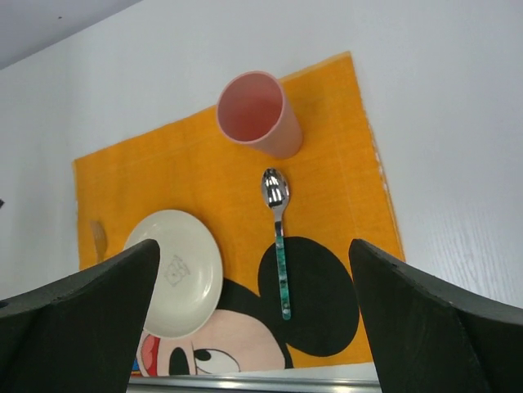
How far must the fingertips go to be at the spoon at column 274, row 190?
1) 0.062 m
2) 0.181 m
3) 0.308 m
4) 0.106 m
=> 3
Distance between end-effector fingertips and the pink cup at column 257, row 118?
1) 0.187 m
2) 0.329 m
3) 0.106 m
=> 2
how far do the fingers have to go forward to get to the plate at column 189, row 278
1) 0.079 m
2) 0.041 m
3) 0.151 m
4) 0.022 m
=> 3
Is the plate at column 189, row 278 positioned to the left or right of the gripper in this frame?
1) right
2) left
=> 2
